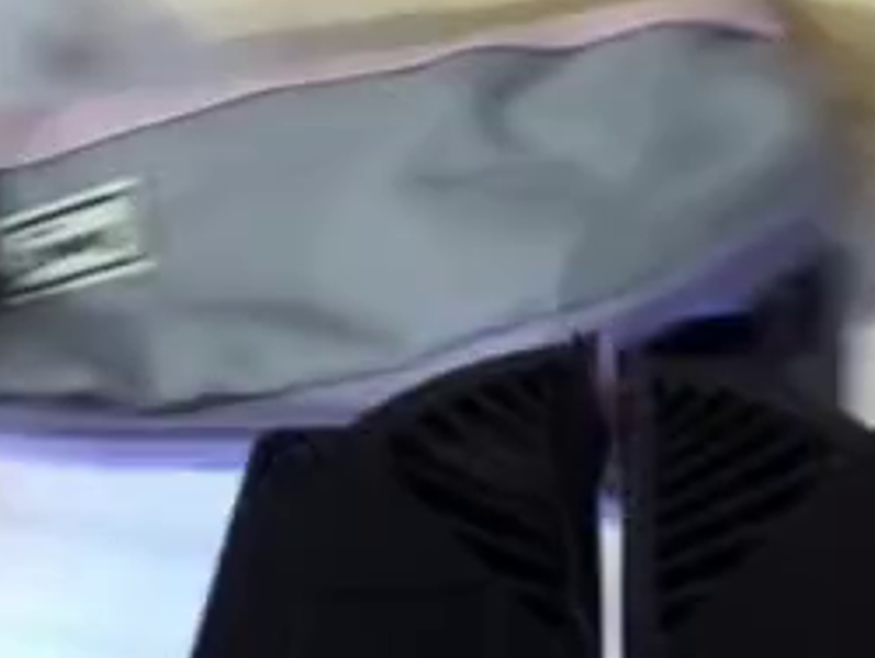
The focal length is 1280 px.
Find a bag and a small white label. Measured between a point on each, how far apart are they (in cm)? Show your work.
Bag: at (285, 239), depth ≈ 26.6 cm
Small white label: at (75, 243), depth ≈ 27.8 cm
Difference across the image ≈ 4.9 cm
Depth difference = 27.8 - 26.6 = 1.2 cm
Total distance = √(difference across the image² + depth difference²) = √(4.9² + 1.2²) = 5.0 cm
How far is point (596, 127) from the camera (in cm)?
25.9
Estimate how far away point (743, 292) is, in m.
0.232
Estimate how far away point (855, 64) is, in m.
0.287
